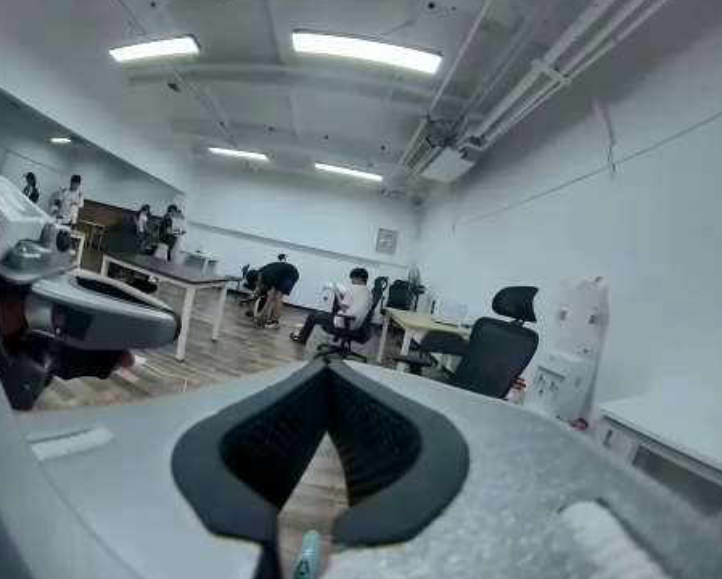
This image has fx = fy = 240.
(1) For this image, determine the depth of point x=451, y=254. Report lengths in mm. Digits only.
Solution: 3721
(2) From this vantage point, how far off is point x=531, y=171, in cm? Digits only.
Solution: 205.0
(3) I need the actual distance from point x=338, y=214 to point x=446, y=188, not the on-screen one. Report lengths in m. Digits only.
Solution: 2.362
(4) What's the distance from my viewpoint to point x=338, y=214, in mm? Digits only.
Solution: 5232
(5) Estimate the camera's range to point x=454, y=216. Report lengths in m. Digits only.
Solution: 3.747
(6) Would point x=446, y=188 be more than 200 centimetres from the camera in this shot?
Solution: yes
